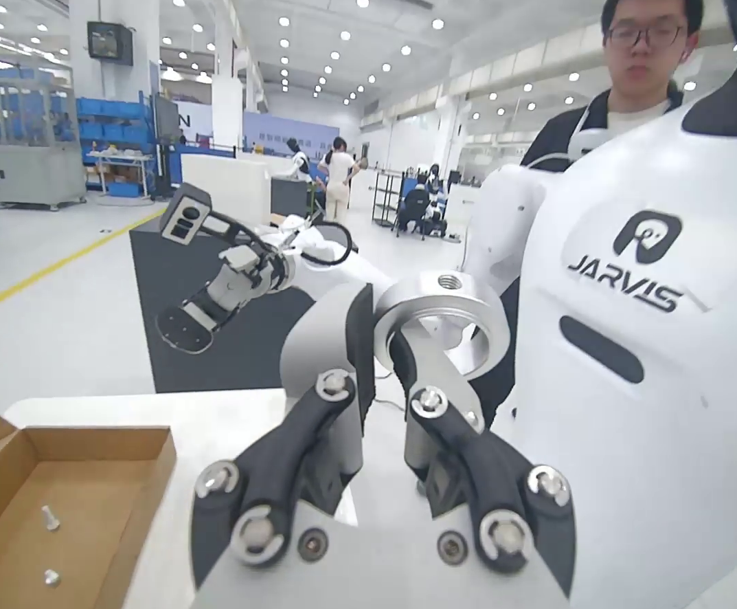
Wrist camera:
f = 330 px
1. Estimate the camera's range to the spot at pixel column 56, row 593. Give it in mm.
The depth is 329mm.
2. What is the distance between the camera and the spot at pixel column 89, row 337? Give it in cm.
About 205cm.
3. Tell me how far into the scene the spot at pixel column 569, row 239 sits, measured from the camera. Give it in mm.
Maybe 230mm.
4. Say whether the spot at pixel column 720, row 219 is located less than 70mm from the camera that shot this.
no
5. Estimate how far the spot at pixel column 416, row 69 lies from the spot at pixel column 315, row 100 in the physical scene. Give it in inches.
Straight line: 89in.
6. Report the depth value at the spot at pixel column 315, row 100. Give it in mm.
I'd estimate 6884mm.
